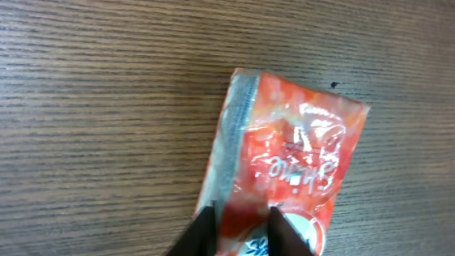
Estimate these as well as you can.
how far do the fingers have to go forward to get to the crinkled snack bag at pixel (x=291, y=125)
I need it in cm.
0.7 cm
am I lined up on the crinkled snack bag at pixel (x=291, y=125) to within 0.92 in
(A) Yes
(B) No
B
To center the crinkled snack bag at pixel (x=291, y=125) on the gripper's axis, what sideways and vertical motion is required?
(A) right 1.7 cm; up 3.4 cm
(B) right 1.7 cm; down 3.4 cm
A
